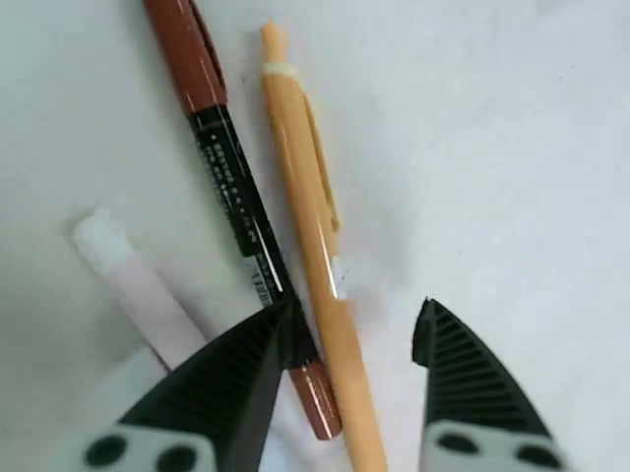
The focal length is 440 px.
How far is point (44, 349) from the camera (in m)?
0.137
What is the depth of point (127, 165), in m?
0.136
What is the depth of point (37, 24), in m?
0.129
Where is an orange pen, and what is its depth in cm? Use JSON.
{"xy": [306, 215], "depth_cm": 13.5}
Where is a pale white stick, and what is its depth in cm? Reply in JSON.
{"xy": [128, 275], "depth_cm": 13.8}
